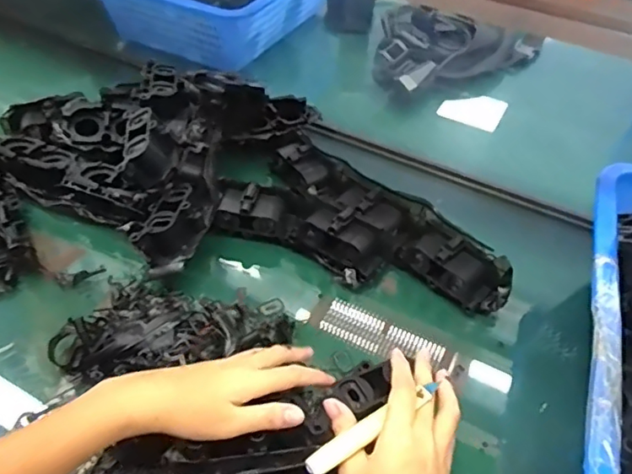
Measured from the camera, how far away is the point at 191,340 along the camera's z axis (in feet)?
1.586

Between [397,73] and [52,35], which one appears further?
[52,35]

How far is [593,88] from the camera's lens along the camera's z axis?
0.977 meters

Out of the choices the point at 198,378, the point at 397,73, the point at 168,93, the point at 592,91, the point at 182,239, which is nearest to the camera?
the point at 198,378

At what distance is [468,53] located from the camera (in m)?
0.898

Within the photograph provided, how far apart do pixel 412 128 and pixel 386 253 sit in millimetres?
501

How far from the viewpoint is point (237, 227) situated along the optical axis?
0.602m

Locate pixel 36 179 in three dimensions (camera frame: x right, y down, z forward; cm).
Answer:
(-30.5, -6.3, 60.3)

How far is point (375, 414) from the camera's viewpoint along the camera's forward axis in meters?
0.388

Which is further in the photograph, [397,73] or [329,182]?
[397,73]

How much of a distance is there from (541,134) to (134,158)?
783 millimetres

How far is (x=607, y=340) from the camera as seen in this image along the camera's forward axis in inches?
15.38

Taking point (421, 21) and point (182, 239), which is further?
point (421, 21)

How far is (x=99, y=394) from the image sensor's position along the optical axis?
37.3 cm

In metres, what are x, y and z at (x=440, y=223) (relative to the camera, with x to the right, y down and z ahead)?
(0.129, -0.014, 0.575)

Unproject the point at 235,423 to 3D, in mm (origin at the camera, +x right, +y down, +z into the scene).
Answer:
(-55, 128, 378)

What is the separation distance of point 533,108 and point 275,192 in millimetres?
633

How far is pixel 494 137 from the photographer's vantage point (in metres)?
1.049

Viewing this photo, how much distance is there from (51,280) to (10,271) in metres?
0.037

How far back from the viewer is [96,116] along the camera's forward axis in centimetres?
66.1

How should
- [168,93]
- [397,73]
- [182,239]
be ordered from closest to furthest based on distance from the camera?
[182,239] → [168,93] → [397,73]

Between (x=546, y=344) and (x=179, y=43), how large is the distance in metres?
0.646

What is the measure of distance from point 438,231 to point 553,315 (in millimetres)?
200
